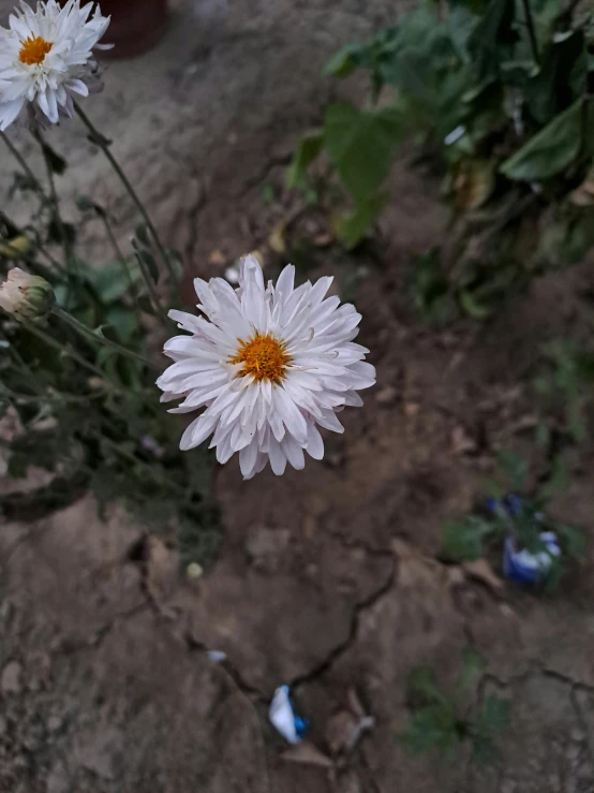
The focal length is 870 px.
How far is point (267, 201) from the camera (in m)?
0.75
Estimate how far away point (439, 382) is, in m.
0.68
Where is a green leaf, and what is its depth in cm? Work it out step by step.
Pixel: (361, 146)
Opposite edges: (359, 111), (365, 203)
Size in the image = sqrt((365 - 359)^2 + (203 - 111)^2) = 92 px
Physical size ≈ 6.5 cm
Depth = focal length * physical size / size in the image = 870 * 6.5 / 92 = 61.5 cm
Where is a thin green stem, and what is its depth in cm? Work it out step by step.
Pixel: (128, 186)
Opposite edges: (76, 104), (177, 280)
Size in the image = sqrt((177 - 76)^2 + (280 - 104)^2) = 203 px
Physical size ≈ 10.1 cm
Depth = focal length * physical size / size in the image = 870 * 10.1 / 203 = 43.3 cm
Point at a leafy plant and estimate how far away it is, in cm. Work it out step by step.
Pixel: (454, 715)
Opposite edges: (409, 698), (501, 731)
Size in the image = sqrt((501 - 409)^2 + (731 - 698)^2) = 98 px
Physical size ≈ 6.0 cm
Depth = focal length * physical size / size in the image = 870 * 6.0 / 98 = 53.3 cm
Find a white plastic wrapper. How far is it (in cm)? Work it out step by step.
Pixel: (286, 717)
Opposite edges: (276, 690), (297, 743)
Size in the image = sqrt((297 - 276)^2 + (743 - 690)^2) = 57 px
Physical size ≈ 3.5 cm
Depth = focal length * physical size / size in the image = 870 * 3.5 / 57 = 53.4 cm
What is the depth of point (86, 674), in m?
0.55
